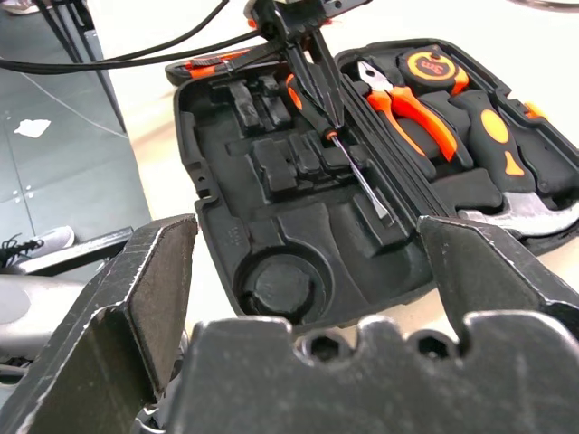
**What is the true 3D distance from pixel (544, 271) to pixel (185, 163)?**
About 23.3 centimeters.

**How much extra depth does pixel (513, 112) have over pixel (533, 244)?**
About 6.5 centimeters.

**Compute the depth of pixel (371, 277) in camera coordinates.**
About 23.3 centimeters.

**Is pixel (137, 19) less than 90 centimeters away from where the picture was taken?**
Yes.

**What's the distance from my viewpoint to pixel (421, 91)?**
About 32.5 centimeters.

**What's the distance between pixel (513, 112) and pixel (421, 91)?**
About 7.7 centimeters.

**Find the distance between pixel (185, 163) and the camera.**
About 25.8 centimeters.

**What is the true 3D distance from pixel (533, 244) to pixel (371, 277)?**
About 10.6 centimeters.

